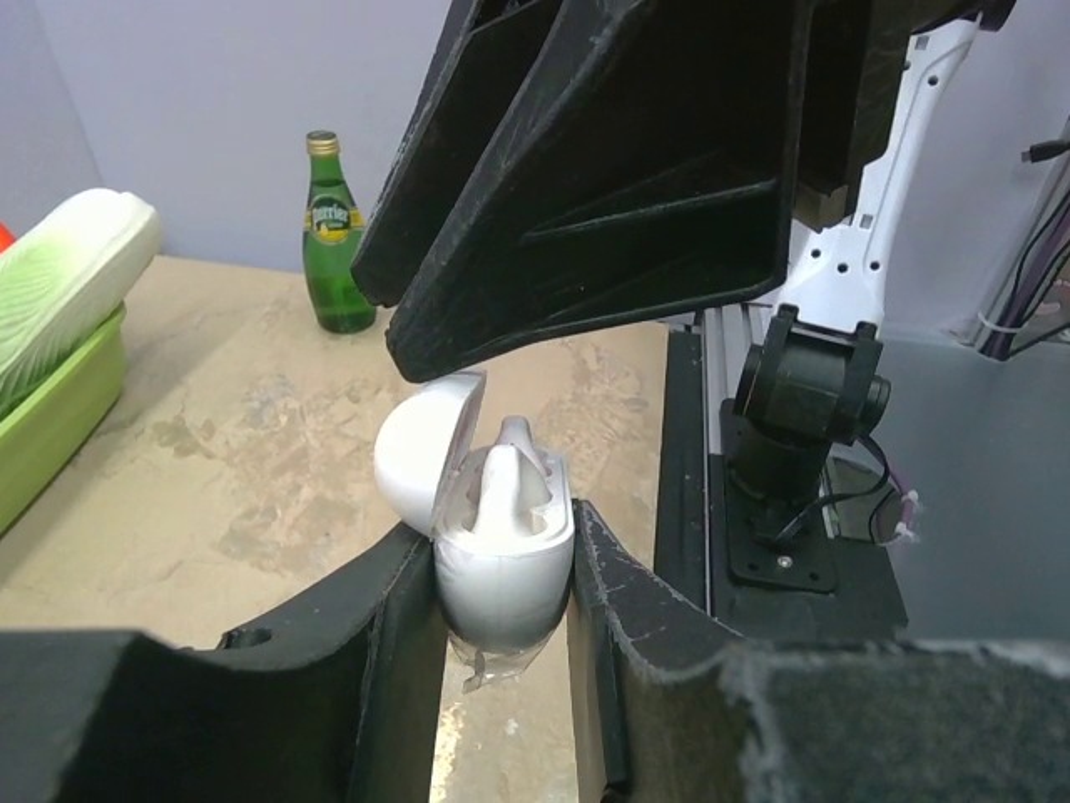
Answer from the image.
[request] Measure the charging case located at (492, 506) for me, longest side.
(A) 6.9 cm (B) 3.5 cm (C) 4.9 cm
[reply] (C) 4.9 cm
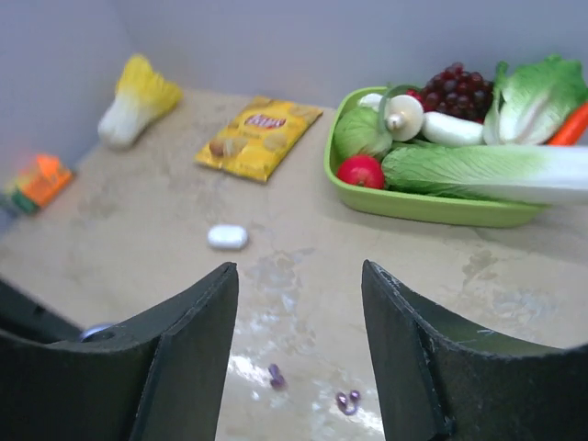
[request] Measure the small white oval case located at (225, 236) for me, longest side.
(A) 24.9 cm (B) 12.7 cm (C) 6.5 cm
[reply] (C) 6.5 cm
